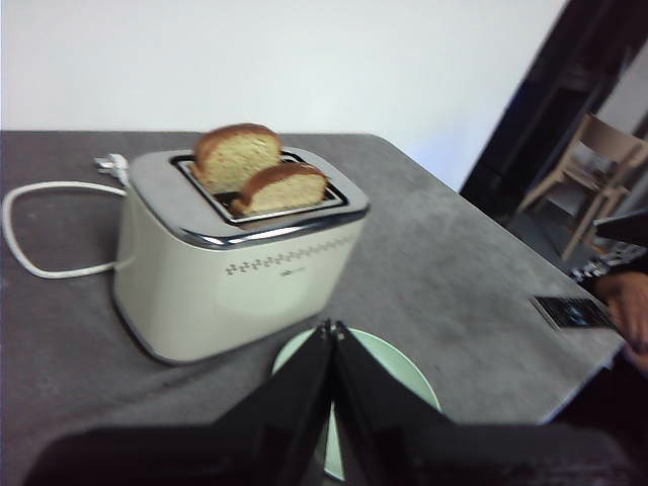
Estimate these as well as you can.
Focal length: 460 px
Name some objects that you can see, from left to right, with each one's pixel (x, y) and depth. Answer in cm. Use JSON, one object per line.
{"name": "cream toaster", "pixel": [194, 278], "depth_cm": 40.5}
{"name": "bread slice", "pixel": [226, 157], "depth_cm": 46.2}
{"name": "bread slice", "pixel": [287, 184], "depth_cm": 43.1}
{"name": "black smartphone", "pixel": [560, 312], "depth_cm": 83.1}

